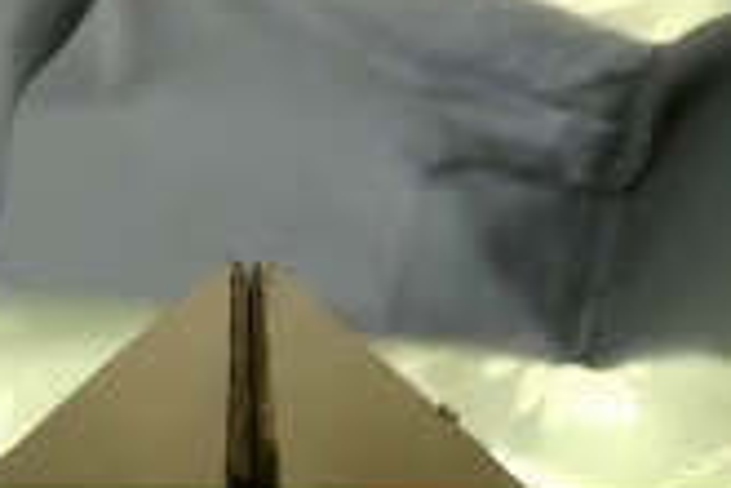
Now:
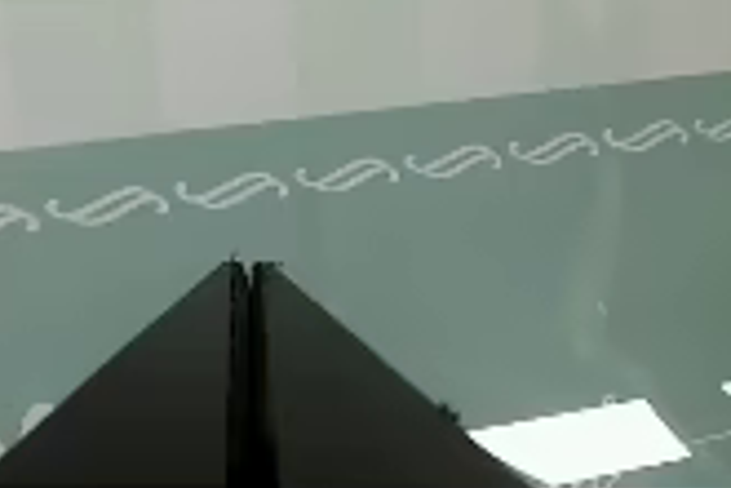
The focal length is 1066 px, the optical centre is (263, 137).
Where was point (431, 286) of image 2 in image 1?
[171, 279]
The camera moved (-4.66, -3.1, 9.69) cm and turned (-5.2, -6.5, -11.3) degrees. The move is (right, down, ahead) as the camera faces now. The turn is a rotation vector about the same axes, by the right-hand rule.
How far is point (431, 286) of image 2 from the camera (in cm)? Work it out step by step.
Same point in image 1: (171, 279)
Lens distortion: small
Corrected for the turn = (171, 279) rotated by (5.2, 6.5, 11.3) degrees = (275, 173)
Shift in x = 275 - 431 = -156 px
Pixels from centre = 275 - 263 = 12 px
Depth = (focal length * move right - pixels from centre * move ahead) / shift = (1066 * (-4.66) - 12 * 9.69) / (-156) = (-4967.56 - 116.28) / (-156) = -5083.84 / (-156) = 32.6 cm
